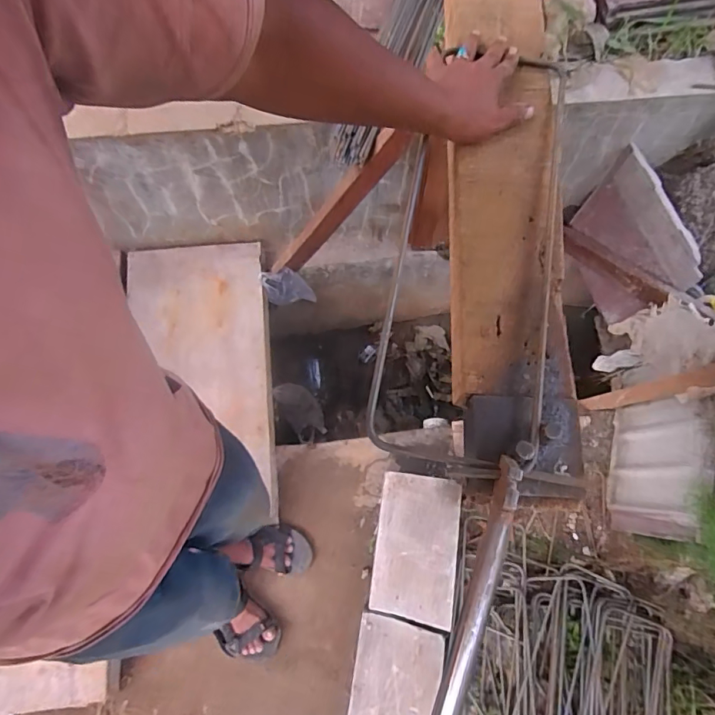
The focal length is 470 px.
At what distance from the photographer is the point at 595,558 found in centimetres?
111.7

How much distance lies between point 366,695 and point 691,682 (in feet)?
2.188

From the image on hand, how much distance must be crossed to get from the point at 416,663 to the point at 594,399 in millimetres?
782

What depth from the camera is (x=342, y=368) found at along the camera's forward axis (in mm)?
1889

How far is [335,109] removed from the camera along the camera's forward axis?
415mm

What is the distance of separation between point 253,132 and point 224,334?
1.860 ft

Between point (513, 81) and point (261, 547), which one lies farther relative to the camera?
point (261, 547)

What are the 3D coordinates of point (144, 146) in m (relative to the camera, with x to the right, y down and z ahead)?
(-0.479, -0.474, 1.049)

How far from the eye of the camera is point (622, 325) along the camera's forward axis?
125.7 centimetres

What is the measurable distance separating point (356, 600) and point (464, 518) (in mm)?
342

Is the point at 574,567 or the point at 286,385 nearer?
the point at 574,567

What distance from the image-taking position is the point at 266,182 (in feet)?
3.946

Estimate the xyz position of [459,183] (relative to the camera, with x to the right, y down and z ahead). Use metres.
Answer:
(0.113, -0.194, 0.519)

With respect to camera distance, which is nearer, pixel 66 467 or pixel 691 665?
pixel 66 467

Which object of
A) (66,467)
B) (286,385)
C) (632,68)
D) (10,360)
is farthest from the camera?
(286,385)

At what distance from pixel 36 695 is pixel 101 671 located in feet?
0.437

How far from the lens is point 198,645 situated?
111.7 cm

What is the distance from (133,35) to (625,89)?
121.0cm

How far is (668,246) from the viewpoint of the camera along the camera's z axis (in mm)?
1100

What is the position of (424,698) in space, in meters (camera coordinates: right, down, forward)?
(0.147, 0.749, 1.027)

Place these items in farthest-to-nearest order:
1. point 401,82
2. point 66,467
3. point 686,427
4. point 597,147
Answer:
1. point 597,147
2. point 686,427
3. point 401,82
4. point 66,467

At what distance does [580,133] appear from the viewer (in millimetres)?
1156

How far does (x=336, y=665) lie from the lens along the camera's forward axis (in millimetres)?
1117
